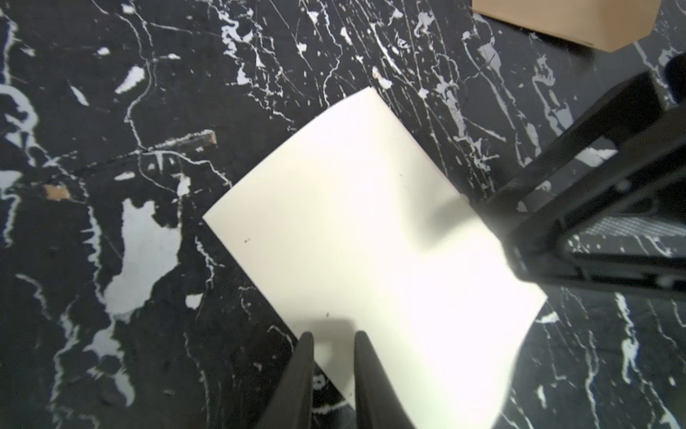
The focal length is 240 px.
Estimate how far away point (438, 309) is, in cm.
11.0
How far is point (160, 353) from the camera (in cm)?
8.8
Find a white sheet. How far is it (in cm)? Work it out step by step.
Location: (348, 228)
Endpoints: (280, 146), (498, 412)
Apparent size = √((498 - 280)² + (412 - 146)²) = 344 px
Physical size ≈ 15.1 cm
Depth = focal length · physical size / apparent size = 240 · 15.1 / 344 = 10.5 cm
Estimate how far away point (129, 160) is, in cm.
10.0
